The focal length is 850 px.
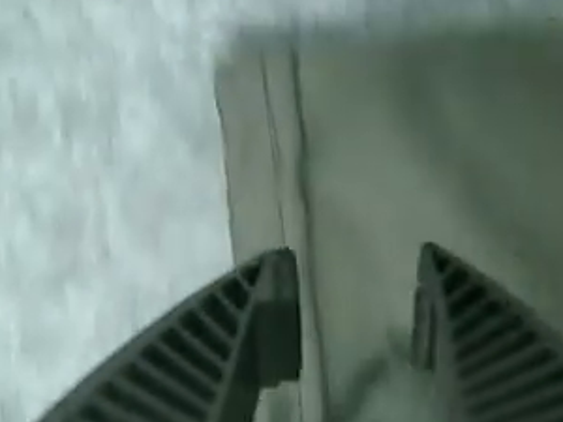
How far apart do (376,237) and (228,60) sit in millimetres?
56

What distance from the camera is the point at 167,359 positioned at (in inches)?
4.22

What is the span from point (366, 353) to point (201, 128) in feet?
0.223

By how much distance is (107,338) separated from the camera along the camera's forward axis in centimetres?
21.9

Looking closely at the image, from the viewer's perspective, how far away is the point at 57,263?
21.8 cm

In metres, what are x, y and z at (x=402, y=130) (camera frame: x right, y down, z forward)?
(0.029, -0.019, 0.200)

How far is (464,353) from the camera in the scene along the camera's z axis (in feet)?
0.345

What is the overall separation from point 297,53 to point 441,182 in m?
0.046

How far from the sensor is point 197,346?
4.30 inches

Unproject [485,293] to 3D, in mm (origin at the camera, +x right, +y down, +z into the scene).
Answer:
(28, 12, 118)

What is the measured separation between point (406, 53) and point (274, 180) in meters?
0.044

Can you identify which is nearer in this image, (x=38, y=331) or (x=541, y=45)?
(x=541, y=45)

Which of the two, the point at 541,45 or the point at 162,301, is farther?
the point at 162,301

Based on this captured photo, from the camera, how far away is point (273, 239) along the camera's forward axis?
20.8 cm

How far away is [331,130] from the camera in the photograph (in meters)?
0.202

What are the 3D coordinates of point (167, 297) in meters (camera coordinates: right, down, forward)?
(-0.028, 0.021, 0.215)

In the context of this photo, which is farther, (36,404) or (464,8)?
(36,404)

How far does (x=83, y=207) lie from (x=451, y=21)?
10.0 centimetres

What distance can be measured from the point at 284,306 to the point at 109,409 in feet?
0.107

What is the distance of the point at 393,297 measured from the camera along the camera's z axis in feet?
0.677

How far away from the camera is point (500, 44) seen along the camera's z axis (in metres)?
0.193
